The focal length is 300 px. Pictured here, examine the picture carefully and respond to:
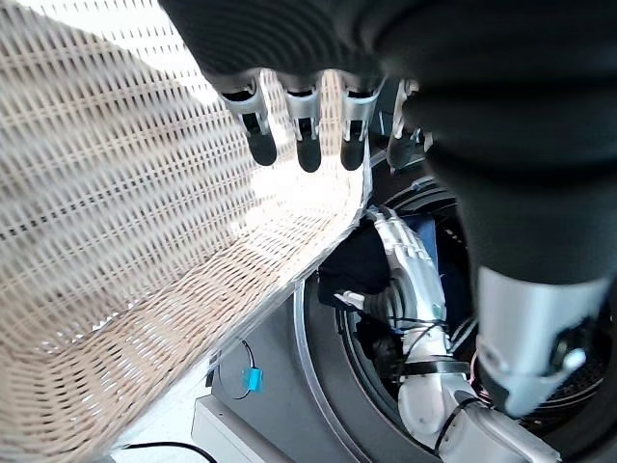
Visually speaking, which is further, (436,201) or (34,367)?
(436,201)

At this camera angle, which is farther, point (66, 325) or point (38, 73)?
point (66, 325)

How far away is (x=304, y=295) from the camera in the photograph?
1.761 ft

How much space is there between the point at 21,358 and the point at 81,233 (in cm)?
8.8

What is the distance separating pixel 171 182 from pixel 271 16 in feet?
0.697

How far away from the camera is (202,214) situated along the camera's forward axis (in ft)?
0.904

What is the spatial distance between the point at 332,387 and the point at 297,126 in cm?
45.0

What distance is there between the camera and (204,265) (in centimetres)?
28.6

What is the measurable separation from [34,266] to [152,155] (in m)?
0.105

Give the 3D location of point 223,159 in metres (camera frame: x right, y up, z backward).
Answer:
(-0.083, 0.080, -0.274)

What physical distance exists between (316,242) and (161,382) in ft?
0.606

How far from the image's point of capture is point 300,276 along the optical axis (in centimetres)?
30.0

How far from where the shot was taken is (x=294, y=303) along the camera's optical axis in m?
0.537

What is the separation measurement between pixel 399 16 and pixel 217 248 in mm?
271

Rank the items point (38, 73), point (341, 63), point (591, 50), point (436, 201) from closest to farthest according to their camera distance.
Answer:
point (591, 50) → point (341, 63) → point (38, 73) → point (436, 201)

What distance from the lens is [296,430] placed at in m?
0.514

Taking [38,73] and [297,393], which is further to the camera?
[297,393]

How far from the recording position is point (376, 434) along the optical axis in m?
0.450

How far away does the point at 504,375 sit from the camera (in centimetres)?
8.3

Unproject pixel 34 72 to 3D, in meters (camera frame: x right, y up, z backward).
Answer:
(-0.157, 0.097, -0.168)

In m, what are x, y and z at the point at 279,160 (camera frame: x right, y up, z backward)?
(-0.039, 0.094, -0.325)

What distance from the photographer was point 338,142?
324 mm

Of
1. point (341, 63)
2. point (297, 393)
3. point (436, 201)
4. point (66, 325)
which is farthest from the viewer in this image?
point (297, 393)
